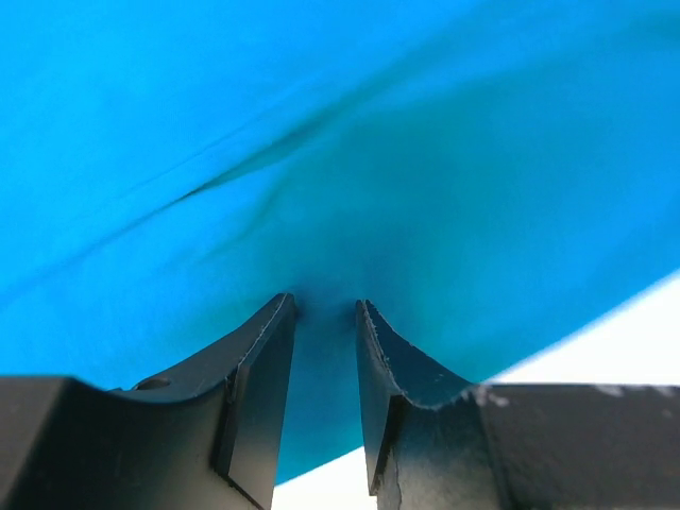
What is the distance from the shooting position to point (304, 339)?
6.11 inches

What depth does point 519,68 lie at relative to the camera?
0.136 m

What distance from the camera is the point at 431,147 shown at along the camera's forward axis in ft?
0.466

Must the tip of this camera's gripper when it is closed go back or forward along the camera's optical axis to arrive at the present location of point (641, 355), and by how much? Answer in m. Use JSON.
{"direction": "forward", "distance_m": 0.022}

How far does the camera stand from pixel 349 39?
0.133m

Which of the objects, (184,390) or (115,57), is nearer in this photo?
(184,390)

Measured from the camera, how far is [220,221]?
14.1cm

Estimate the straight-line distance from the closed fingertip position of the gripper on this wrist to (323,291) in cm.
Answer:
0.6

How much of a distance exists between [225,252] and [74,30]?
0.258 ft

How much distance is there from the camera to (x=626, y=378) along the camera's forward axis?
0.174 meters

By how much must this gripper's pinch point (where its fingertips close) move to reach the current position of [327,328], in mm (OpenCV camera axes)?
(1, 8, 5)

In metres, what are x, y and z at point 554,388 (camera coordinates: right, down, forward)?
(0.018, 0.011, 0.034)

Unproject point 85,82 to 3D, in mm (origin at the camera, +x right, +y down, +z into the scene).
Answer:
(-77, -54, 125)

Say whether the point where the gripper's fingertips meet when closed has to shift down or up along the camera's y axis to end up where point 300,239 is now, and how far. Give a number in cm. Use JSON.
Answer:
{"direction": "up", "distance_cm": 2.4}

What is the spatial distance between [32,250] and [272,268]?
79 mm

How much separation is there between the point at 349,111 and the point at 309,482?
0.148 m

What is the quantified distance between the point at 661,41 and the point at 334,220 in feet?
0.394

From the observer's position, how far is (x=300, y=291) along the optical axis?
152 millimetres

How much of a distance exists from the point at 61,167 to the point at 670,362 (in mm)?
243

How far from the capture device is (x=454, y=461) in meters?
0.034

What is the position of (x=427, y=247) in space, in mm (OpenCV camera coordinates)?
(32, -5, 149)

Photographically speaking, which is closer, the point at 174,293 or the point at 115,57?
the point at 115,57

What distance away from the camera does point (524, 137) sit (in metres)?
0.142

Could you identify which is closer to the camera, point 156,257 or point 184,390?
point 184,390

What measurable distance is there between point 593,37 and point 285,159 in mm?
107
